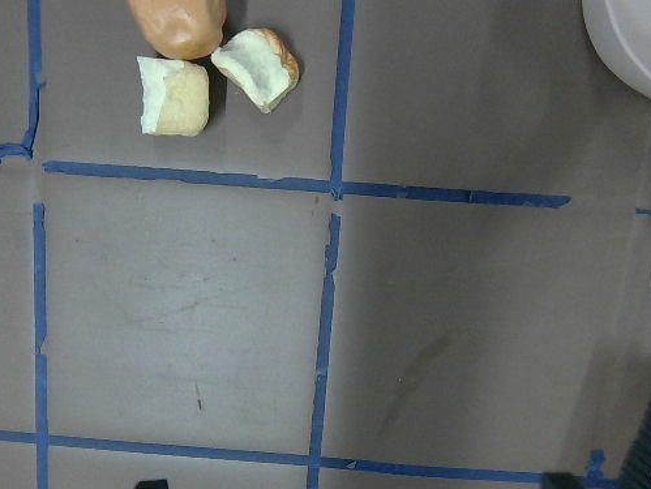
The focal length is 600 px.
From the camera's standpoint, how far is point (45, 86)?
1.539 feet

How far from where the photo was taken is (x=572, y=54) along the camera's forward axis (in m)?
0.468

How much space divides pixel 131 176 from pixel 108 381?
0.176 meters

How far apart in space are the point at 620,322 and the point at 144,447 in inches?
16.37

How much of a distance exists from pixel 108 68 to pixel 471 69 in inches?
10.91

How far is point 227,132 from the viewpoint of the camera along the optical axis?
476 millimetres

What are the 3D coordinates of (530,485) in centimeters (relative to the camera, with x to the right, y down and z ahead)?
(17.8, 21.0, 52.3)

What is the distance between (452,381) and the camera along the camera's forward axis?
19.98 inches

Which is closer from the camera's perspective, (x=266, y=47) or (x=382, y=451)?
(x=266, y=47)

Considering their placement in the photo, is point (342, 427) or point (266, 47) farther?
point (342, 427)

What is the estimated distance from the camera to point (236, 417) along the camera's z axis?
0.513 meters

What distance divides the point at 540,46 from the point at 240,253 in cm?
27.9

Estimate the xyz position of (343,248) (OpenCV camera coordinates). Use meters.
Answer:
(0.015, 0.003, 0.490)

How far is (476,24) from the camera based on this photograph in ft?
1.523

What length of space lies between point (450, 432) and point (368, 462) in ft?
0.248

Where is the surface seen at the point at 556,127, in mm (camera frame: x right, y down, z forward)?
(177, -90, 476)

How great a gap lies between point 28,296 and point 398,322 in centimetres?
30.9

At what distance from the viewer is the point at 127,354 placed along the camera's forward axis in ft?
1.652

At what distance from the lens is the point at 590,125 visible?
47.7cm

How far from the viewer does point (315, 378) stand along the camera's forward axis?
50.7cm

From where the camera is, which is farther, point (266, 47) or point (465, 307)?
point (465, 307)
